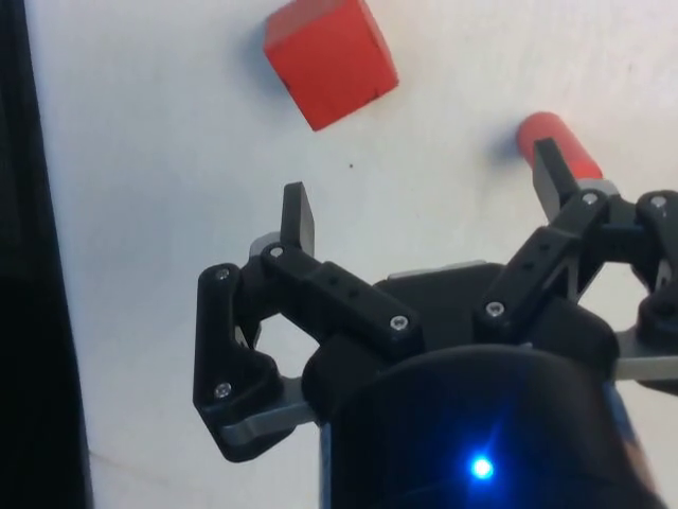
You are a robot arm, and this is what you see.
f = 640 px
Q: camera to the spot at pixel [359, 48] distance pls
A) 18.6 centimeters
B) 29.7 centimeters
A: B)
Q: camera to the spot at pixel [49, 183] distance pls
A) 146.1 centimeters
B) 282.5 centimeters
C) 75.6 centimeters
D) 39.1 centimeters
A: D)
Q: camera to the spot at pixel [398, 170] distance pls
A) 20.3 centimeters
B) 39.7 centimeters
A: B)
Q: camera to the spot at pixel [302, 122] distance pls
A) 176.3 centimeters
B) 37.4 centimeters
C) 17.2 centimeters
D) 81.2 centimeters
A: B)
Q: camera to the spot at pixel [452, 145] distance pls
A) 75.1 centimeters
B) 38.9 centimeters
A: B)
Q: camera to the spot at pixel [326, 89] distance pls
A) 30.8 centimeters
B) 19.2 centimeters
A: A)
